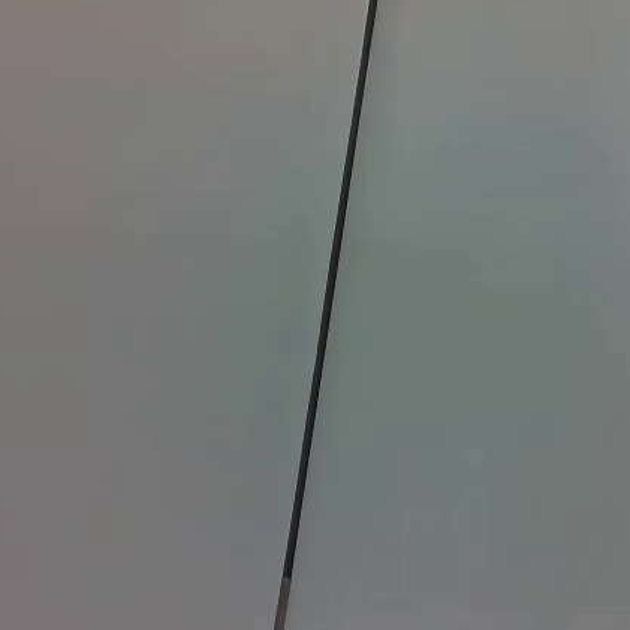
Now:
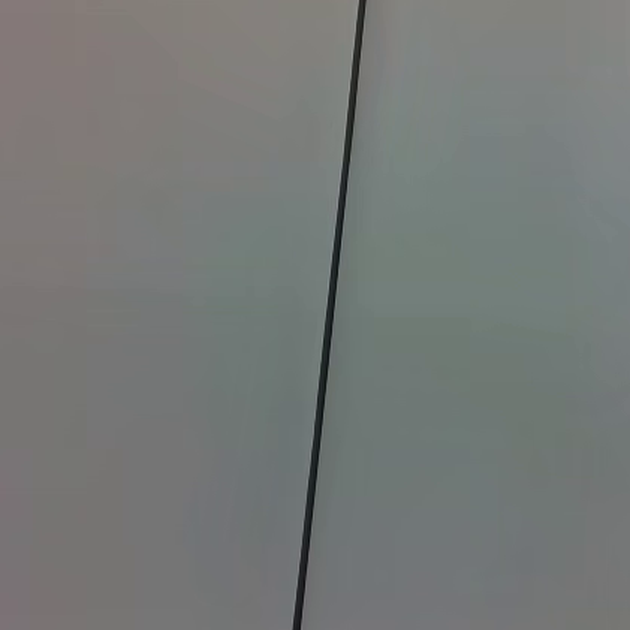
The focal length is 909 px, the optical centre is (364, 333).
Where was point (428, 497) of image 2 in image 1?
[435, 429]
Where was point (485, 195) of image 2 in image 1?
[513, 106]
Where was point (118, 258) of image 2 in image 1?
[109, 149]
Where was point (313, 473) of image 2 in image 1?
[313, 398]
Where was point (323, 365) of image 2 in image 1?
[329, 284]
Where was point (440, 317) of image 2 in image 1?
[457, 238]
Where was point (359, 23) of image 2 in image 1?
out of view
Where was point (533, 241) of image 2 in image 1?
[562, 159]
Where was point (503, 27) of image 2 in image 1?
out of view
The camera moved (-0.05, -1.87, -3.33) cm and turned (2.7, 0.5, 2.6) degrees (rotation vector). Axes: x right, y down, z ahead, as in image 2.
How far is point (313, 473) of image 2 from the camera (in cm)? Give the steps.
Match in image 1: (313, 398)
Lens distortion: small
Corrected for the turn = (313, 398) rotated by (-2.7, -0.5, -2.6) degrees = (309, 444)
Parallax in y = 444 - 473 = -29 px
Pixels from centre = 444 - 333 = 111 px
Depth = (focal length × move down - pixels from centre × move ahead) / parallax = (909 × (-1.87) - 111 × (-3.33)) / (-29) = (-1699.83 - (-369.63)) / (-29) = -1330.2 / (-29) = 45.9 cm
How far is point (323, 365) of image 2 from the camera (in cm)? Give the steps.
Match in image 1: (329, 284)
Lens distortion: small
Corrected for the turn = (329, 284) rotated by (-2.7, -0.5, -2.6) degrees = (320, 329)
Parallax in y = 329 - 365 = -36 px
Pixels from centre = 329 - 333 = -4 px
Depth = (focal length × move down - pixels from centre × move ahead) / parallax = (909 × (-1.87) - (-4) × (-3.33)) / (-36) = (-1699.83 - 13.32) / (-36) = -1713.15 / (-36) = 47.6 cm
